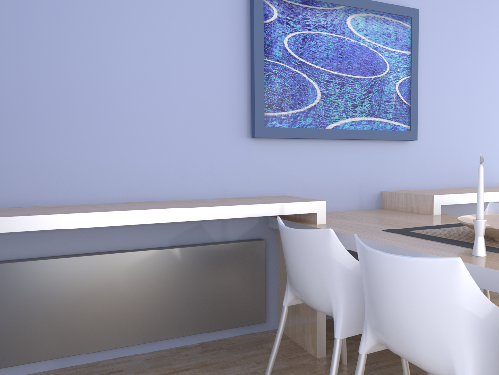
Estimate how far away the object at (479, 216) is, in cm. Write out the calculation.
Edge pixels: (480, 154), (480, 256)
Real size ~ 34.7 cm
Apparent size = 256 - 154 = 102 px
Focal length ~ 430 px
Distance from the camera = focal length * real size / apparent size = 430 * 34.7 / 102 = 146.3 cm
